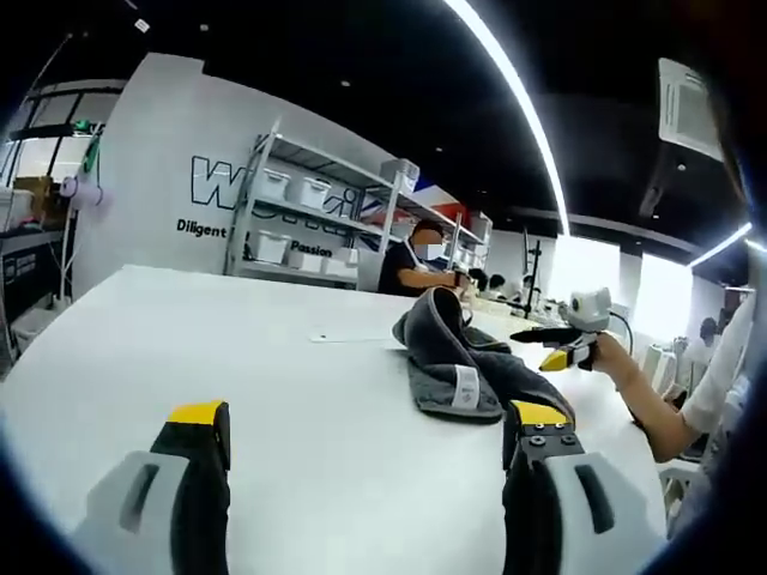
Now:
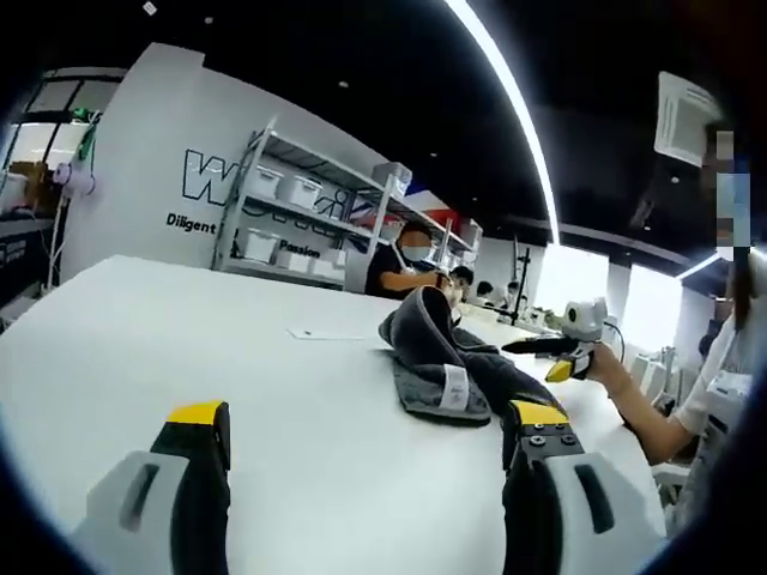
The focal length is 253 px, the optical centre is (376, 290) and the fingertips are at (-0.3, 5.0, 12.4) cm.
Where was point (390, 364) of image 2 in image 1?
[404, 364]
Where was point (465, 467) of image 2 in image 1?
[475, 465]
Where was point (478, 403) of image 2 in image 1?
[489, 401]
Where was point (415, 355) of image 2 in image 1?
[428, 355]
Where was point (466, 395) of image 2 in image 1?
[477, 394]
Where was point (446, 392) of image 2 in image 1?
[457, 391]
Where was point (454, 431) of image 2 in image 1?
[466, 429]
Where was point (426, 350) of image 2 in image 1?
[438, 350]
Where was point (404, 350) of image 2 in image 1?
[417, 350]
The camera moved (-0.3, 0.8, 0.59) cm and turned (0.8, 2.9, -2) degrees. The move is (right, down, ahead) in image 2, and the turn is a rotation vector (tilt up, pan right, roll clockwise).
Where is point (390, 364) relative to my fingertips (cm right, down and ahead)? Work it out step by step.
Match in image 1: (404, 364)
Lens distortion: small
Corrected for the turn = (404, 364) rotated by (-0.8, -2.9, 2) degrees = (389, 368)
Shift in y = 368 − 364 = 4 px, too small to triangulate
Estimated depth ≈ 38.2 cm
Right of the camera ≈ 2.2 cm
Down from the camera ≈ 11.6 cm
Offset = (right, down, depth) − fingertips = (2.2, 11.6, 38.2) − (-0.3, 5.0, 12.4) = (2.5, 6.6, 25.8) cm
Between the fingers? no
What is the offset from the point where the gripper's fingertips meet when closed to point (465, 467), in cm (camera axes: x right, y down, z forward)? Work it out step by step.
Match in image 1: (475, 465)
Lens distortion: too large to triangulate
Estimated depth ≈ 15.7 cm
Right of the camera ≈ 7.2 cm
Down from the camera ≈ 14.3 cm
Offset = (right, down, depth) − fingertips = (7.2, 14.3, 15.7) − (-0.3, 5.0, 12.4) = (7.5, 9.3, 3.3) cm
Between the fingers? no
